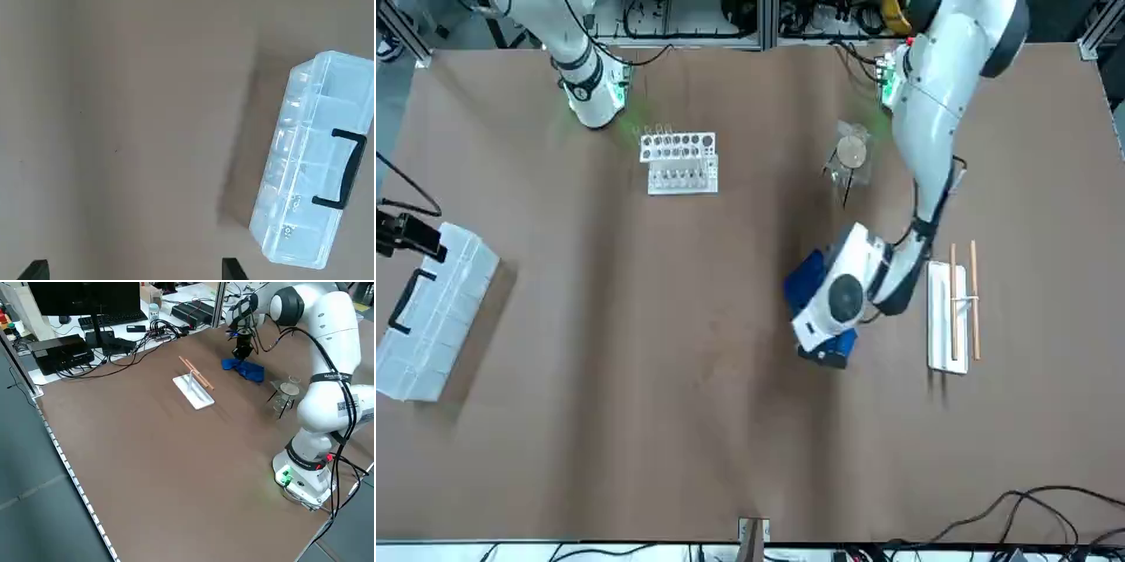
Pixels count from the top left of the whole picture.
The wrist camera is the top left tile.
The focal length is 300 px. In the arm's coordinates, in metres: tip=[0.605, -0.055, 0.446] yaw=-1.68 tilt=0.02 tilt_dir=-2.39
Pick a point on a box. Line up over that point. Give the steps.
Box: pixel (313, 201)
Going straight down, the gripper lands at: (146, 155)
Offset right in the picture ≈ 0.284 m
Offset up in the picture ≈ -0.067 m
Picture right, in the arm's axes = (cos(yaw), sin(yaw)) = (cos(-1.68), sin(-1.68)) = (-0.109, -0.994)
Picture up, in the arm's axes = (-sin(yaw), cos(yaw)) = (0.994, -0.109)
Move = offset right * picture right + offset up * picture up = 0.284 * (-0.109, -0.994) + (-0.067) * (0.994, -0.109) = (-0.098, -0.275) m
Goal = tip + move = (0.605, -0.055) + (-0.098, -0.275) = (0.507, -0.330) m
Length of the move = sqrt((-0.098)^2 + (-0.275)^2) = 0.292 m
Lined up already (within 0.02 m)? 0.292 >= 0.02, so no
